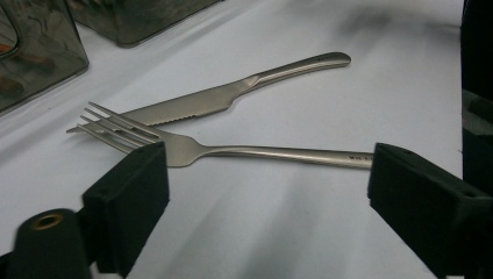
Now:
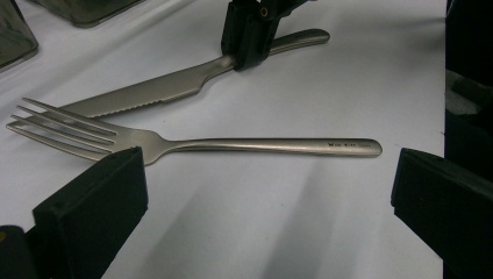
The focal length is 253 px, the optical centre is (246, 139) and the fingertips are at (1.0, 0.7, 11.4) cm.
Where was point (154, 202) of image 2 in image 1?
[189, 201]
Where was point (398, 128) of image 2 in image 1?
[415, 145]
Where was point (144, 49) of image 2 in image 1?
[179, 67]
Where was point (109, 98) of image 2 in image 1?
[150, 111]
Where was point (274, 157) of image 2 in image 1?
[298, 166]
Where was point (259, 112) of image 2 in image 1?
[284, 125]
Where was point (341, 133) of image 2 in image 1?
[360, 147]
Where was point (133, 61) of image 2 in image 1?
[169, 78]
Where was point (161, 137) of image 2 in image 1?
[197, 142]
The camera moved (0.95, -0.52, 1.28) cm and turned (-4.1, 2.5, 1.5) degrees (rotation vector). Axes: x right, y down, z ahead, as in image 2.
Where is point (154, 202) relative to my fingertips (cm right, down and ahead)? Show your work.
In image 1: (189, 201)
Lens distortion: small
With the camera's turn undone = (189, 201) rotated by (4.1, -2.5, -1.5) degrees = (180, 184)
Disparity in x = 180 - 154 = 26 px
Pixels from centre = 180 - 246 = -66 px
Depth = (focal length * move right - pixels from centre * move ahead) / disparity = (253 * 0.95 - (-66) * 1.28) / 26 = (240.35 - (-84.48)) / 26 = 324.83 / 26 = 12.5 cm
Right of the camera = (x - centre x) * depth / focal length = (154 - 246) * 12.5 / 253 = -4.5 cm
Down from the camera = (y - centre y) * depth / focal length = (202 - 139) * 12.5 / 253 = 3.1 cm
From the fingertips = (right, down, depth) - fingertips = (-4.5, 3.1, 12.5) - (1.0, 0.7, 11.4) = (-5.5, 2.4, 1.1) cm
Between the fingers? no
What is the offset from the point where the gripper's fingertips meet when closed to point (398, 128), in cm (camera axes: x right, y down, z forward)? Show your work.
In image 1: (415, 145)
Lens distortion: small
With the camera's turn undone = (415, 145) rotated by (4.1, -2.5, -1.5) degrees = (400, 123)
Disparity in y = 123 - 128 = -5 px, too small to triangulate
Estimated depth ≈ 17.8 cm
Right of the camera = (x - centre x) * depth / focal length = (398 - 246) * 17.8 / 253 = 10.7 cm
Down from the camera = (y - centre y) * depth / focal length = (128 - 139) * 17.8 / 253 = -0.8 cm
From the fingertips = (right, down, depth) - fingertips = (10.7, -0.8, 17.8) - (1.0, 0.7, 11.4) = (9.7, -1.5, 6.4) cm
Between the fingers? no
